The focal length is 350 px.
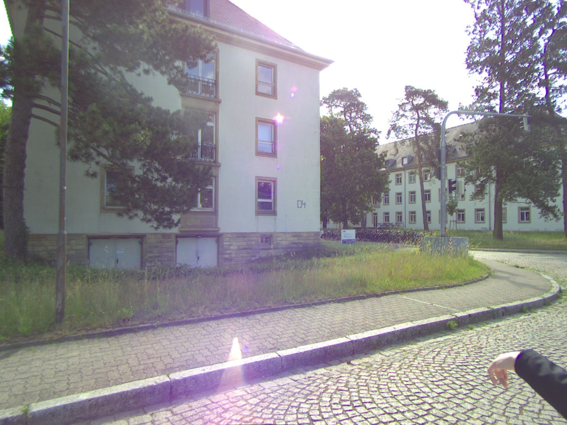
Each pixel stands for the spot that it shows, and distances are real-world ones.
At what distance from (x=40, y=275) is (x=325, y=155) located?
1318 inches

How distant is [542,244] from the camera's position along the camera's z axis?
23.7 meters

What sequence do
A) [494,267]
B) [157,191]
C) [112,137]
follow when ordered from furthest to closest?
[494,267]
[157,191]
[112,137]

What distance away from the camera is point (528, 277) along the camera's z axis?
10.1m

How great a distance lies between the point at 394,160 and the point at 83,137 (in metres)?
67.9

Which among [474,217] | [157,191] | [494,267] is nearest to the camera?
[157,191]

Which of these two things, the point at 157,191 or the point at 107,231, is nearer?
the point at 157,191

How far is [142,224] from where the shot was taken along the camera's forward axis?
17.3m

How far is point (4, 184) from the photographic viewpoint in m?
11.2

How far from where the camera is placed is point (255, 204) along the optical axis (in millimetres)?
20784

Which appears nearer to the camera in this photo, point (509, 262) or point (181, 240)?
point (509, 262)

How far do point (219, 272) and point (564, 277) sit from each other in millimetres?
10577

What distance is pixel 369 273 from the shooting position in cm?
811

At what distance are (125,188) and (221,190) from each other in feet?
31.3

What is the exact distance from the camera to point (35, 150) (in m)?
14.9

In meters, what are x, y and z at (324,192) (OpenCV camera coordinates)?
(3.93, -1.89, 34.39)

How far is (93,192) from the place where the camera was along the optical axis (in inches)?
631

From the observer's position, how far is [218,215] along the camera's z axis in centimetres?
1955

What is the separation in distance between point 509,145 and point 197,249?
2330cm

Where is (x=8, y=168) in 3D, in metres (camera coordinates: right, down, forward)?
(-9.17, -1.43, 11.20)

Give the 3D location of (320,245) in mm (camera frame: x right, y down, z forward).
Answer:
(2234, 1944, 21559)

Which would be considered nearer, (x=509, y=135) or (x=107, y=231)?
(x=107, y=231)

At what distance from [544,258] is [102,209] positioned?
2046 centimetres
